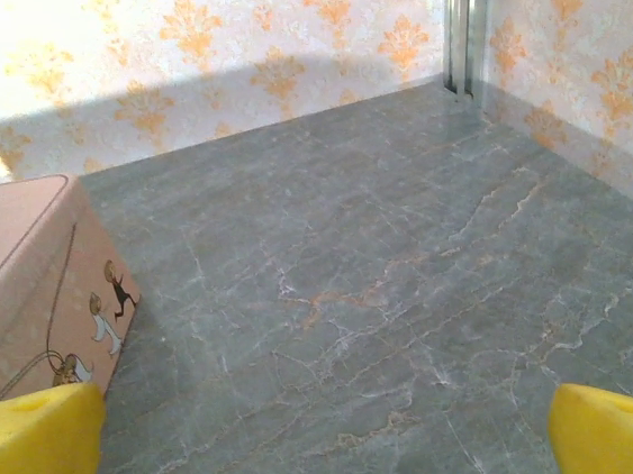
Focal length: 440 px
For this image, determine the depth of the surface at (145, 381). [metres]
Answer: Around 0.22 m.
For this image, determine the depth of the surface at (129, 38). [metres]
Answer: Around 0.42 m.
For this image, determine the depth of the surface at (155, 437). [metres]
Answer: Around 0.20 m.
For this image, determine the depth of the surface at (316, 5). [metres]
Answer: Around 0.44 m.
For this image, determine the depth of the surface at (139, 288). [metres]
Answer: Around 0.28 m.
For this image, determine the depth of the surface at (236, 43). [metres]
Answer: Around 0.44 m.
